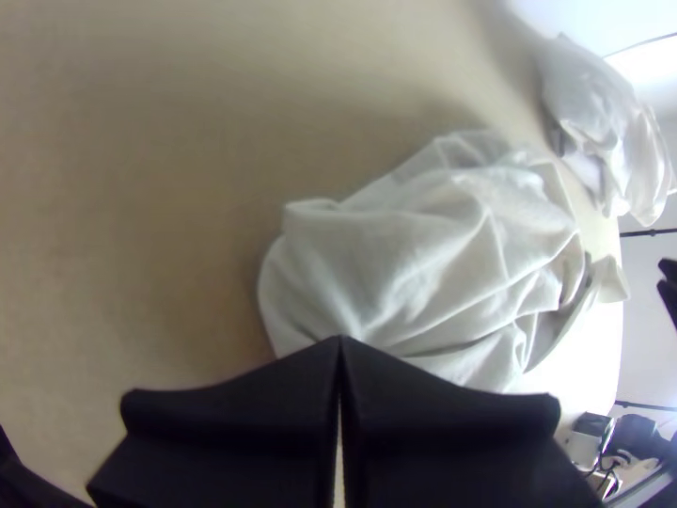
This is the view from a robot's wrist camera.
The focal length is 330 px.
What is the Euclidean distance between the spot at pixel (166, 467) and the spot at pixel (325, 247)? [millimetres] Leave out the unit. 109
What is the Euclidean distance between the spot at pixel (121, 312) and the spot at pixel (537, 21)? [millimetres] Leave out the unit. 732
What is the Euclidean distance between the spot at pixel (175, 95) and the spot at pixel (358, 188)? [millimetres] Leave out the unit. 122
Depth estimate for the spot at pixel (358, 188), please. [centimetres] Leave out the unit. 19.4
